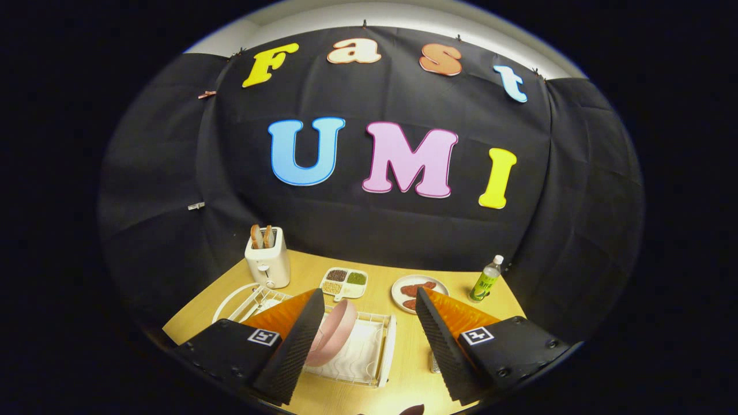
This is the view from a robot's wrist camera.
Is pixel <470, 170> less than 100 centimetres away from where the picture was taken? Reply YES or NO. YES
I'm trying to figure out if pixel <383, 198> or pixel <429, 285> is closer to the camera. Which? Pixel <429, 285>
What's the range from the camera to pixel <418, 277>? 66.2 centimetres
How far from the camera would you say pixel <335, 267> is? 70.2 centimetres
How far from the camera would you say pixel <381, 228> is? 78.8 centimetres
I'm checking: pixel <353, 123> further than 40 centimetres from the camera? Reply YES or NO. YES
